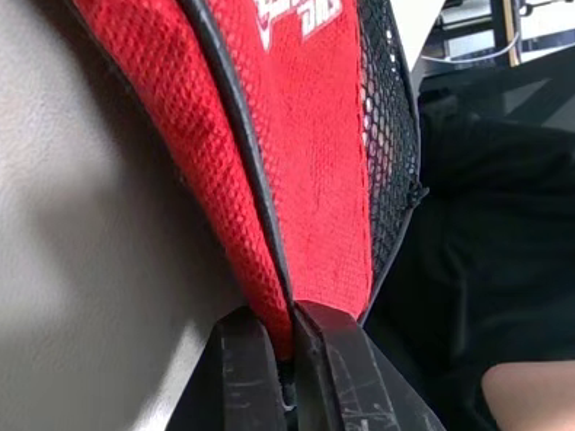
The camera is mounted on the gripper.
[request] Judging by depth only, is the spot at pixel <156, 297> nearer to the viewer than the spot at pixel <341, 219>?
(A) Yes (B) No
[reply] (A) Yes
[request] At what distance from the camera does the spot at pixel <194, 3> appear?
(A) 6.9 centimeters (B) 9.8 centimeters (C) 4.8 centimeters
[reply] (A) 6.9 centimeters
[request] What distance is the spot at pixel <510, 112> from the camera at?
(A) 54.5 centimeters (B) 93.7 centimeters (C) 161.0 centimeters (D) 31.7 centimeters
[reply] (B) 93.7 centimeters
